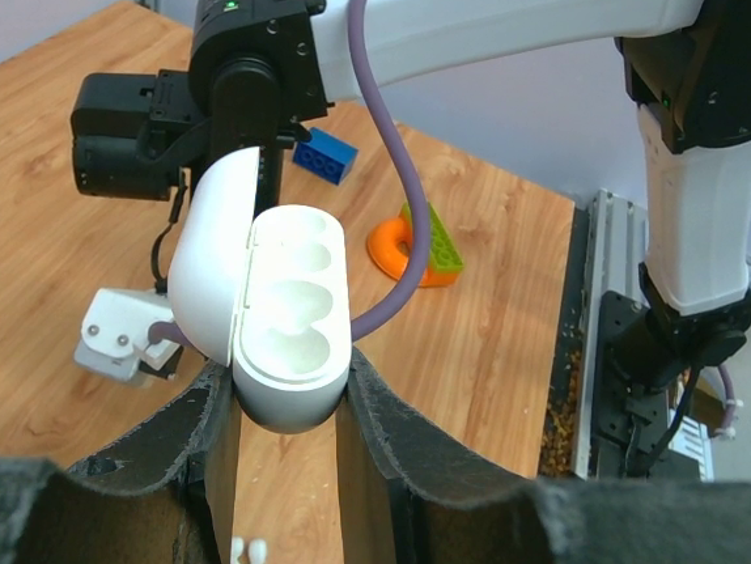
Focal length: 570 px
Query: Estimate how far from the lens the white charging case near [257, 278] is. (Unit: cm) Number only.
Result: 11.9
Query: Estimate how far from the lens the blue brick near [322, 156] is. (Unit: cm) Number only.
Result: 64.8
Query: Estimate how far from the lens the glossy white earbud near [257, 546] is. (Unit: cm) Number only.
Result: 38.4
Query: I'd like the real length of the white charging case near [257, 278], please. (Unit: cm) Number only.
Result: 6.2
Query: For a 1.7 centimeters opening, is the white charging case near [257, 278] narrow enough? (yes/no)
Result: No.
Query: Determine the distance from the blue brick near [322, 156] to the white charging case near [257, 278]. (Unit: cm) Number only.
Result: 55.1
